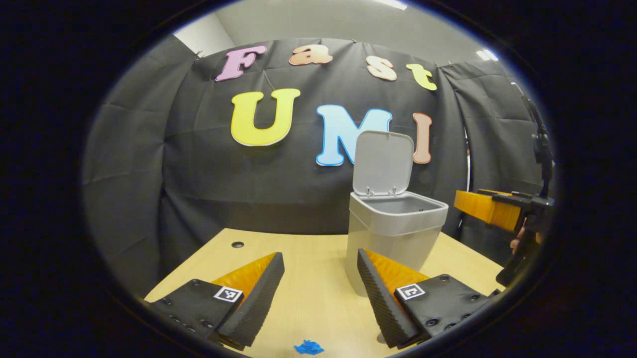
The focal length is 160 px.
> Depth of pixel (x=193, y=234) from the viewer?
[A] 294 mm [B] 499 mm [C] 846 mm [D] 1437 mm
[C]
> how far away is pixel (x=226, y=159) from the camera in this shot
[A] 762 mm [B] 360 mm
[A]
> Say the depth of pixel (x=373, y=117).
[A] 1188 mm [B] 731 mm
[B]
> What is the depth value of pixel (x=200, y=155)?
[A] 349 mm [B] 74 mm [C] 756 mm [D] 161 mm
[C]
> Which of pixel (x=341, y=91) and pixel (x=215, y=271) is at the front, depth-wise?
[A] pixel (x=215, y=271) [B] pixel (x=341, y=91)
[A]
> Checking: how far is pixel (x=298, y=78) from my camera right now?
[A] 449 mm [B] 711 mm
[B]
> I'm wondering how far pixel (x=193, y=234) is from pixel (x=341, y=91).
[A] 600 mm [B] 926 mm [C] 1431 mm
[C]
